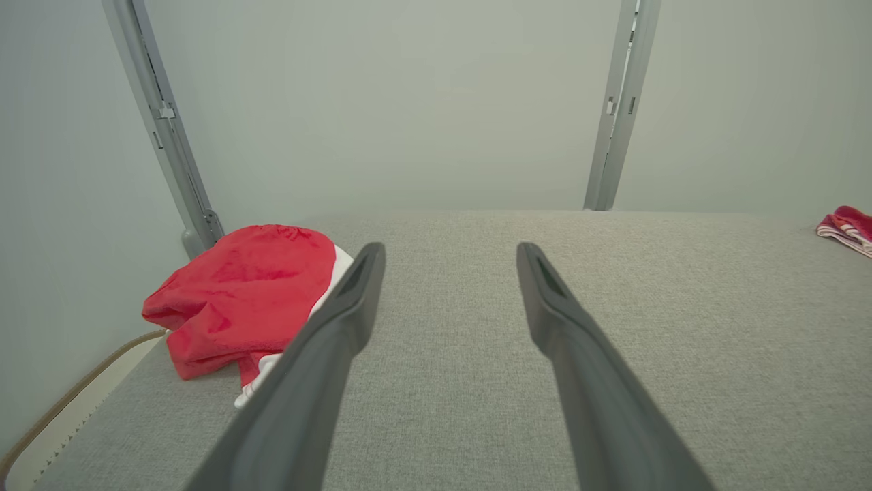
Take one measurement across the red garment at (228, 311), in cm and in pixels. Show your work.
Real span ≈ 19.1 cm
Opposite edges: (174, 363), (314, 231)
Apparent span = sqrt((314 - 174)^2 + (363 - 231)^2) = 192 px
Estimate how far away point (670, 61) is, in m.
0.65
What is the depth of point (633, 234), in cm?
42.4
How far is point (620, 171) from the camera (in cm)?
76.4
